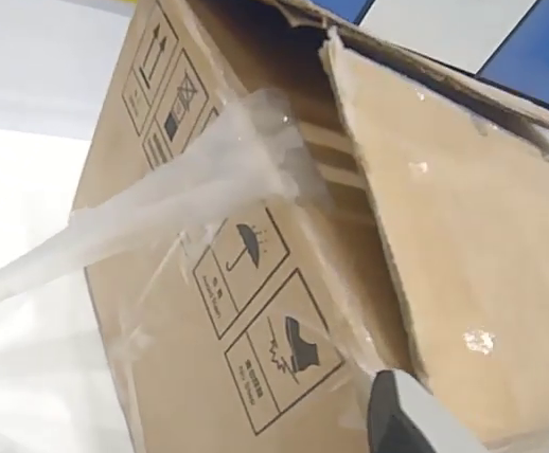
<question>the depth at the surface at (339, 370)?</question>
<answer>around 139 mm</answer>
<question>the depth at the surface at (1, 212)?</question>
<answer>around 304 mm</answer>
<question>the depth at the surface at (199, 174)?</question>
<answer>around 185 mm</answer>
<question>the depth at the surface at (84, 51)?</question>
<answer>around 1844 mm</answer>
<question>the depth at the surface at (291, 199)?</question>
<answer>around 162 mm</answer>
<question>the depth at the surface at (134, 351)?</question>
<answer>around 238 mm</answer>
